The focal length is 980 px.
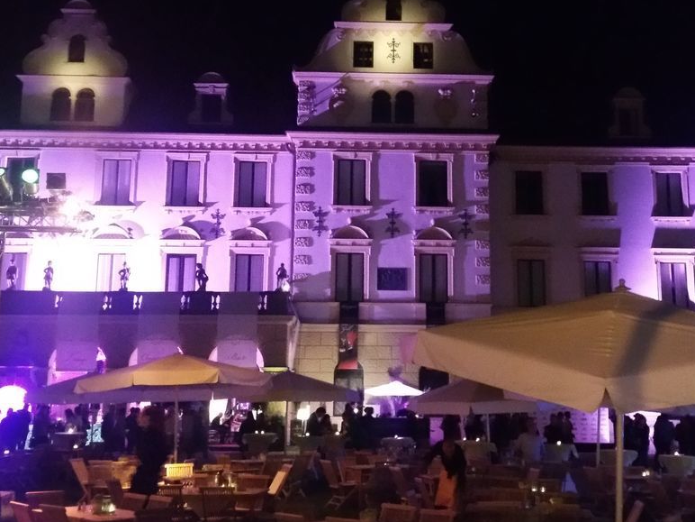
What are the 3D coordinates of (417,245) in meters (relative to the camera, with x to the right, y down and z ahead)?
(2.36, -0.52, 33.10)

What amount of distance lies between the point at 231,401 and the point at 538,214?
12298mm

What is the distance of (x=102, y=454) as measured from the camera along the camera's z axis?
2217 centimetres

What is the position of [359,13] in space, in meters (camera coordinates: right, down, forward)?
(0.42, -8.60, 34.11)

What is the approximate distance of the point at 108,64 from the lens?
35191 mm

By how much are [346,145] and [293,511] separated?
17.5m

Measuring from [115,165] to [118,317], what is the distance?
5.65 metres

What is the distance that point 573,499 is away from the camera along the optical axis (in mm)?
12216

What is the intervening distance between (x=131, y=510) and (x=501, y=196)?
23.6 metres

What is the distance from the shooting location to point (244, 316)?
103 feet

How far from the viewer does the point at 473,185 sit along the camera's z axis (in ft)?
109

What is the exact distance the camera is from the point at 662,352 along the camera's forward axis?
711cm

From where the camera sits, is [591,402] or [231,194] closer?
[591,402]

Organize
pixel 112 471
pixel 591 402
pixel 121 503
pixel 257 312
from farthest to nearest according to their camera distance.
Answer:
pixel 257 312, pixel 112 471, pixel 121 503, pixel 591 402

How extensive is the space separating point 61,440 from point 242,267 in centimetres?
1020

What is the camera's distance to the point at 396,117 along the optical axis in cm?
3375

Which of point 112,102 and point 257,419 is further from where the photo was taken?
point 112,102

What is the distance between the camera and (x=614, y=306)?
7615 mm

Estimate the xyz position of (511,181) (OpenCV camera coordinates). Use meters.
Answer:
(5.81, -2.80, 34.45)

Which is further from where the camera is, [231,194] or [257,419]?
[231,194]

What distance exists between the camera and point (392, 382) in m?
29.3

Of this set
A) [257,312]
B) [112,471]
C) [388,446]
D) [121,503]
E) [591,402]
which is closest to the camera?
[591,402]

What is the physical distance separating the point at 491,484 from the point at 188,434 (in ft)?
35.7
